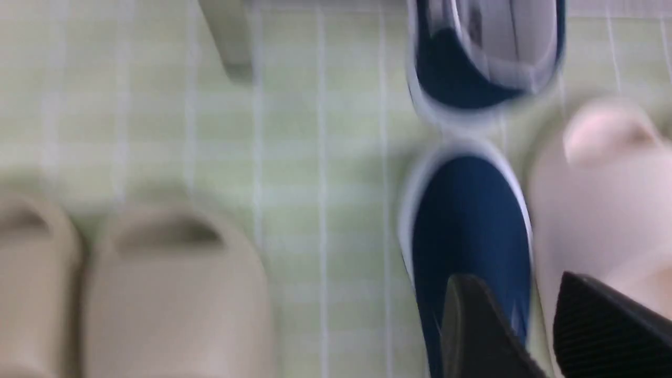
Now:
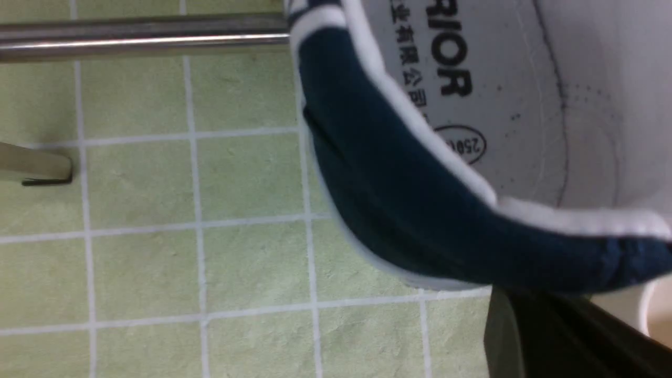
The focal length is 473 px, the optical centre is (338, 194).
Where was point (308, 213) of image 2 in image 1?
[368, 98]
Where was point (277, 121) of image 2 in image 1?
[351, 42]
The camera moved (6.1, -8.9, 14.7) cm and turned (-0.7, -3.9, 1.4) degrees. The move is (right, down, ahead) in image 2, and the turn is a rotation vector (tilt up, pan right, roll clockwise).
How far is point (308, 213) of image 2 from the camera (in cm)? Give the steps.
Same point in image 1: (368, 98)
Lens distortion: small
With the camera's turn undone = (368, 98) rotated by (0.7, 3.9, -1.4) degrees = (398, 90)
Shift in y = 90 - 213 = -123 px
Pixels from centre = 90 - 194 = -104 px
Depth = (focal length * move down - pixels from centre * move ahead) / shift = (473 * (-8.9) - (-104) * 14.7) / (-123) = (-4209.7 - (-1528.8)) / (-123) = -2680.9 / (-123) = 21.8 cm
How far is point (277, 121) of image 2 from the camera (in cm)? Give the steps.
Same point in image 1: (351, 42)
Lens distortion: small
With the camera's turn undone = (351, 42) rotated by (0.7, 3.9, -1.4) degrees = (380, 34)
Shift in x = 380 - 277 = 103 px
Pixels from centre = 380 - 338 = 42 px
Depth = (focal length * move right - pixels from centre * move ahead) / shift = (473 * 6.1 - 42 * 14.7) / 103 = (2885.3 - 617.4) / 103 = 2267.9 / 103 = 22.0 cm
